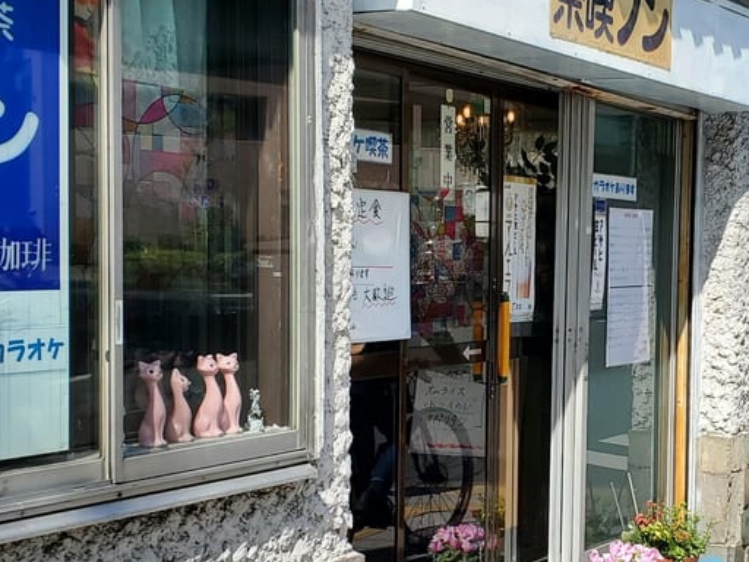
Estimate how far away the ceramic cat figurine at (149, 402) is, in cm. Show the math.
Endpoints: (152, 357), (152, 449)
Actual size ≈ 27.5 cm
Size in pixels = 449 − 357 = 92 px
Focal length ≈ 1330 px
Distance = focal length × actual size / size in pixels = 1330 × 27.5 / 92 = 397.6 cm
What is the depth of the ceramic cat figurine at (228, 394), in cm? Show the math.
Endpoints: (227, 354), (231, 434)
Actual size ≈ 25.8 cm
Size in pixels = √((231 − 227)² + (434 − 354)²) = 80 px
Distance = focal length × actual size / size in pixels = 1330 × 25.8 / 80 = 428.9 cm
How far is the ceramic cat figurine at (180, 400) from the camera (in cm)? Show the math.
Endpoints: (179, 368), (179, 442)
Actual size ≈ 23.0 cm
Size in pixels = 442 − 368 = 74 px
Distance = focal length × actual size / size in pixels = 1330 × 23.0 / 74 = 413.4 cm
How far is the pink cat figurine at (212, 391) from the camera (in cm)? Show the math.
Endpoints: (207, 355), (206, 438)
Actual size ≈ 26.4 cm
Size in pixels = √((207 − 206)² + (438 − 355)²) = 83 px
Distance = focal length × actual size / size in pixels = 1330 × 26.4 / 83 = 423.0 cm
